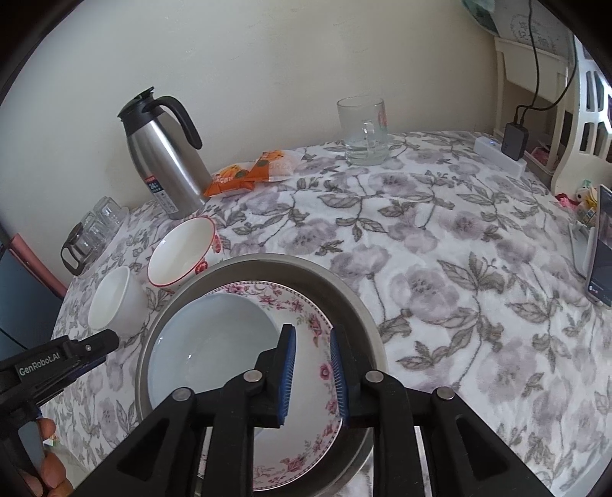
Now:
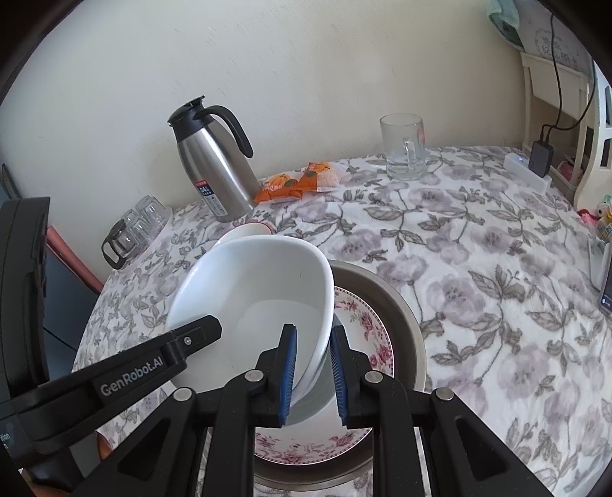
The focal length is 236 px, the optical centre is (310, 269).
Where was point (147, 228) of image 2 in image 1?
[103, 231]
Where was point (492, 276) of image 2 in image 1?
[466, 265]
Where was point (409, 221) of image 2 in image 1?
[368, 207]
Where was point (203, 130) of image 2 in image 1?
[152, 123]
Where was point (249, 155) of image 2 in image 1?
[198, 146]
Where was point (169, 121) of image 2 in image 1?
[119, 115]
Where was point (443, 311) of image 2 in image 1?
[409, 306]
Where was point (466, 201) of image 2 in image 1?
[433, 185]
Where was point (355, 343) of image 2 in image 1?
[304, 350]
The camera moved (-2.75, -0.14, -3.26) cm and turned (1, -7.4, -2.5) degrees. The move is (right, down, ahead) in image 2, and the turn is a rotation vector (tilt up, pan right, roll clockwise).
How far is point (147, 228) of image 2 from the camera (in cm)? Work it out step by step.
Same point in image 1: (103, 231)
Lens distortion: too large to triangulate
Depth by eye ~ 54.2 cm
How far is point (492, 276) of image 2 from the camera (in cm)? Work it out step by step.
Same point in image 1: (466, 265)
Lens distortion: too large to triangulate
Depth by eye ~ 23.1 cm
